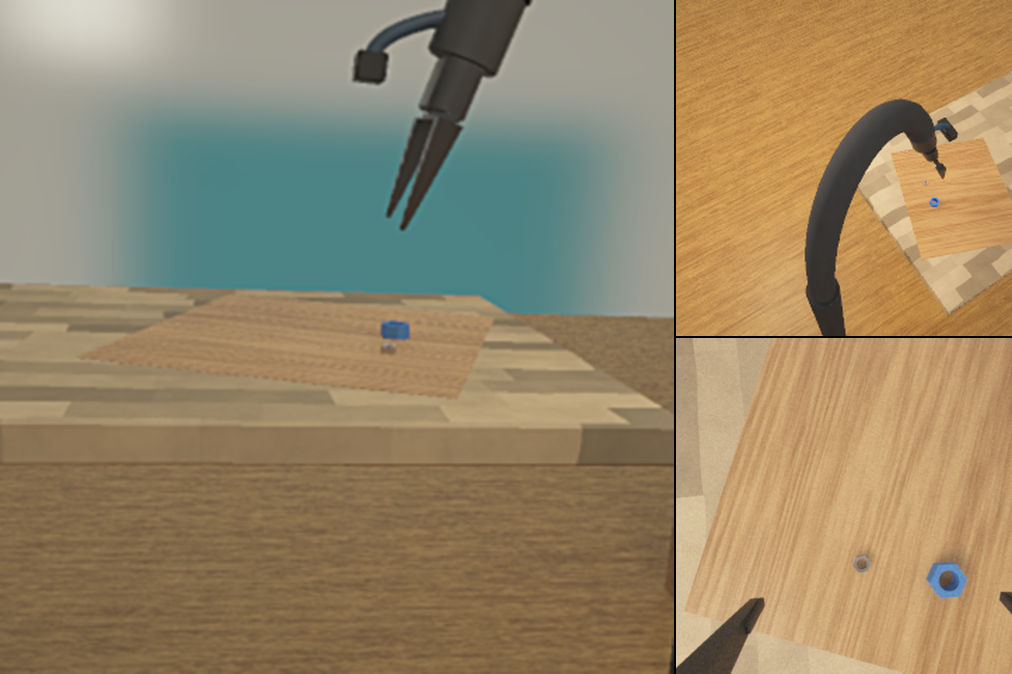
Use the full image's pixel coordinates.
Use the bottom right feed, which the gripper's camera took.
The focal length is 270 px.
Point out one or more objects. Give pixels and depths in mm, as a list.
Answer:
- nut [864,568]: 218 mm

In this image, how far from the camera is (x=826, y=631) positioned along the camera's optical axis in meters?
0.221

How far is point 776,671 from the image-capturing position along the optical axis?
22.1cm

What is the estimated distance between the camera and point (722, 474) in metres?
0.234

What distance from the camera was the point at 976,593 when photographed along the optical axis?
0.722ft

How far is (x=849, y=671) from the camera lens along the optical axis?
8.62 inches

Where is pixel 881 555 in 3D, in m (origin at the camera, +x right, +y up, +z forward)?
(0.032, -0.042, 0.225)

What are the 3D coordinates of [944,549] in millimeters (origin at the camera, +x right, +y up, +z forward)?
(85, -37, 224)

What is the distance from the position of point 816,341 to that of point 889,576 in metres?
0.215

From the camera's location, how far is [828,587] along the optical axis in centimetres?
22.4

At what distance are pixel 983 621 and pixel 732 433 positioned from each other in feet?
0.875

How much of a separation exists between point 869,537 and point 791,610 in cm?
8.8

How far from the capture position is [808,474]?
231 millimetres

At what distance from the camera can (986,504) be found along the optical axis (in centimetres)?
22.5

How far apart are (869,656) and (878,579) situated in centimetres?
6.3
